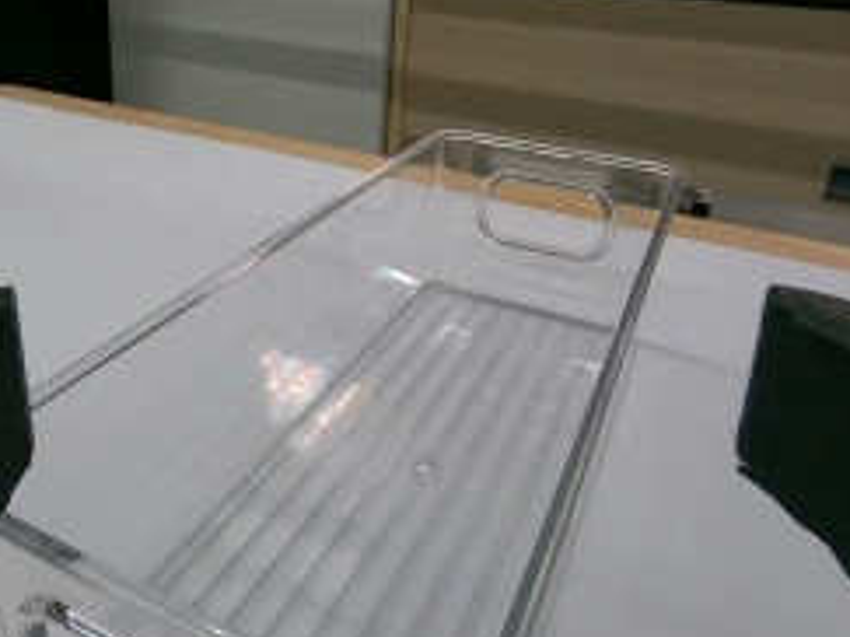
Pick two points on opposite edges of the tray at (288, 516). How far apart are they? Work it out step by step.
Real size ≈ 10.0 cm
Edges: (103, 348), (577, 495)
Apparent size = √((577 - 103)² + (495 - 348)²) = 496 px
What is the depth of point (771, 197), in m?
1.32
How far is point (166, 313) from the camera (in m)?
0.18
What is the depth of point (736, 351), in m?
0.30
